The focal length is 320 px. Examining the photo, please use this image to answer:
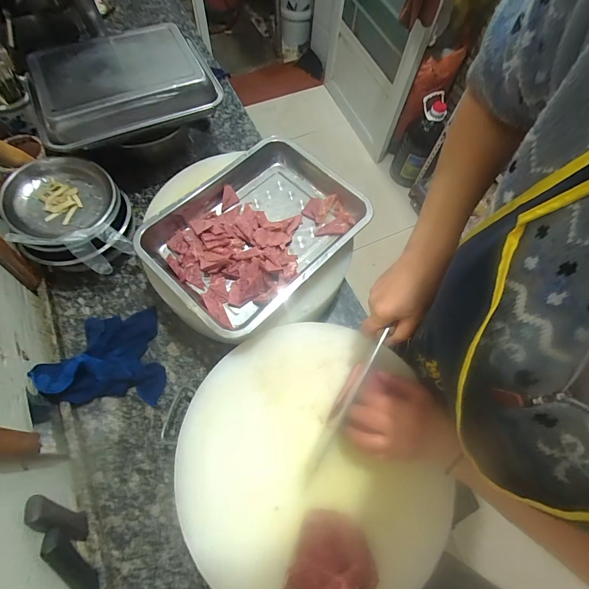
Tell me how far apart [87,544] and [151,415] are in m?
0.177

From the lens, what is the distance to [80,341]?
1.912 ft

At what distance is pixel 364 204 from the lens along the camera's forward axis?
0.559 metres

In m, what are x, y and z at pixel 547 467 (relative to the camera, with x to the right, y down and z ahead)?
(0.169, 0.115, 0.215)

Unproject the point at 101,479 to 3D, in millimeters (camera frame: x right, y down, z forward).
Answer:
(-299, 287, 499)

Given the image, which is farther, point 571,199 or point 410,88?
point 410,88

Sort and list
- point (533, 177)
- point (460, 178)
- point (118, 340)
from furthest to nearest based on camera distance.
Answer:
point (118, 340) → point (460, 178) → point (533, 177)

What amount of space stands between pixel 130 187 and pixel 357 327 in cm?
56.5

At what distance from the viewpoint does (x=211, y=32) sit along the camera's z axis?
2240mm

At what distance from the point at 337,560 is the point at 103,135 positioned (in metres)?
0.747

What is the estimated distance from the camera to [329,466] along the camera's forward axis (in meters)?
0.435

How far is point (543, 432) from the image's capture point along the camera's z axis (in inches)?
8.33

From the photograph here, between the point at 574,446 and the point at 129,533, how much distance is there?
0.561 m

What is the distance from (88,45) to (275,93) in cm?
160.2

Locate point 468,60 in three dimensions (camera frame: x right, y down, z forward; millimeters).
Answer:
(826, -1111, 1528)

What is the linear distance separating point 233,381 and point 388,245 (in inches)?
50.23

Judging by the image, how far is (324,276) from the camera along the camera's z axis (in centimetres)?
52.3

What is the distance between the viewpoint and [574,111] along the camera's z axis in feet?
0.550

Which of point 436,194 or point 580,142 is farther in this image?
point 436,194

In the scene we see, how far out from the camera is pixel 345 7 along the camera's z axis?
67.10 inches

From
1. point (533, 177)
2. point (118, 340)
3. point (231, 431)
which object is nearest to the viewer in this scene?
point (533, 177)

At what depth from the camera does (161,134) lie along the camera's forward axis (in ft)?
2.128
